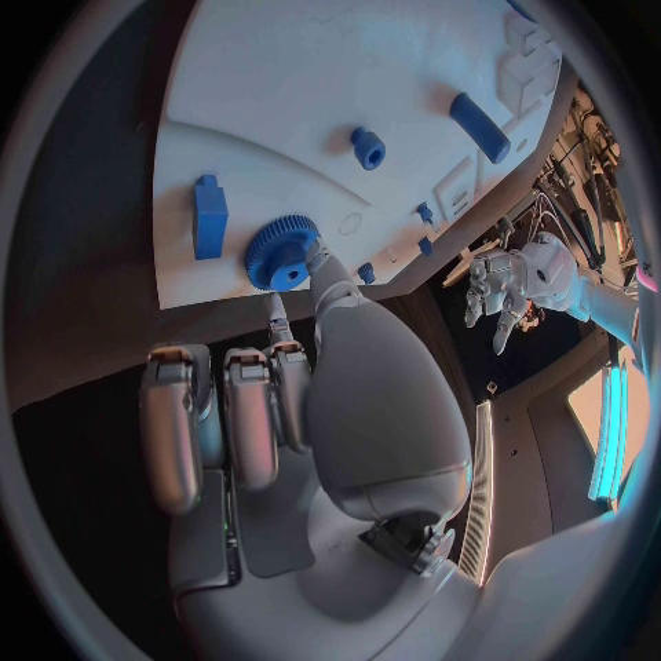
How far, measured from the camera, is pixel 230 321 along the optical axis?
19.7 cm

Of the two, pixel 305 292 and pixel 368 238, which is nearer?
pixel 368 238

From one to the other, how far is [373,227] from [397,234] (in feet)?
0.188

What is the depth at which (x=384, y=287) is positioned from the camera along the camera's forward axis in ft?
1.407

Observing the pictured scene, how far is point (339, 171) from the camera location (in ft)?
0.306

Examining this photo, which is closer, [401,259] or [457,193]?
[457,193]

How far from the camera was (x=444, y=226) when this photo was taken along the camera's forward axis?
25.9cm

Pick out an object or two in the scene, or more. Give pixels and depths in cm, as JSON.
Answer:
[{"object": "gear", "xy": [281, 254], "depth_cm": 11.7}, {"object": "blue block", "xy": [210, 215], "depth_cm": 5.7}]

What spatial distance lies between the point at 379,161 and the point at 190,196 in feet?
0.302

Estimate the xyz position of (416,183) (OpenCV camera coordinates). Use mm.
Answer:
(82, -106, 135)

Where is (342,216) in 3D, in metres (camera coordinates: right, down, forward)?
(0.014, -0.074, 0.140)

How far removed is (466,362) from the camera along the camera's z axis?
229.7 cm

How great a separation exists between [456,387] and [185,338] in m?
2.358

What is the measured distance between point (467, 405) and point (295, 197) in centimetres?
272.1

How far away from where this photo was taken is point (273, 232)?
109 mm

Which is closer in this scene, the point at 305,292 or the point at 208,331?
the point at 208,331

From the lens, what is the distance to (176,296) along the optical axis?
11.4 cm

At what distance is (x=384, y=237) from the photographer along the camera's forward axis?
0.670ft
